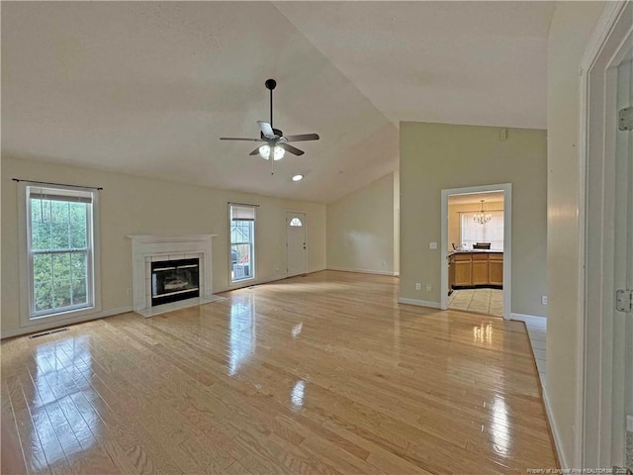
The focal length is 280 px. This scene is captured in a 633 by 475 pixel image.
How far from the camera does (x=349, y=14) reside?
2277 millimetres

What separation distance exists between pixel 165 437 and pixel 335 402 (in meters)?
1.21

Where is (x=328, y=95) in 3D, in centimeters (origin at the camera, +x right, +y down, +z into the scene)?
(18, -210, 418)

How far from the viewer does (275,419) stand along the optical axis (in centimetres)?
204

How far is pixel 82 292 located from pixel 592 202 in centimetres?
595

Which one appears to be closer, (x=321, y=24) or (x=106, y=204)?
(x=321, y=24)

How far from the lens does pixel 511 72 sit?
8.22ft

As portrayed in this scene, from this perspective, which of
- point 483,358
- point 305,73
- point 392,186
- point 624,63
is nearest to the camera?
point 624,63

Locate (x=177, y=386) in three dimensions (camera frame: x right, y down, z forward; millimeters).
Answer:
(-1224, 1311, 2482)

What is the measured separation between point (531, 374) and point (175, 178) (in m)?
6.05

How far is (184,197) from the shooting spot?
19.0 ft

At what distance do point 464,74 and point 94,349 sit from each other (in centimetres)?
497

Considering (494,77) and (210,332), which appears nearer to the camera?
(494,77)

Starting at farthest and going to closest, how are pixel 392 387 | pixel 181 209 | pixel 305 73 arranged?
1. pixel 181 209
2. pixel 305 73
3. pixel 392 387

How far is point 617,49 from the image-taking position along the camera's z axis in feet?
3.55

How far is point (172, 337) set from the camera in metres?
3.64

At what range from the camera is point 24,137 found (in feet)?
11.2

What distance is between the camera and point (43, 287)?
4039 millimetres

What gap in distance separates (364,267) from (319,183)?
3231 mm

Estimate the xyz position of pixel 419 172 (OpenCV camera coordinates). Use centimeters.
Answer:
(186, -116, 506)

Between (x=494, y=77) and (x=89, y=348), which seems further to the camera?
(x=89, y=348)

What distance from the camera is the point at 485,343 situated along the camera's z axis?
11.0ft

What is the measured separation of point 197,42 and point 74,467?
3.49 m
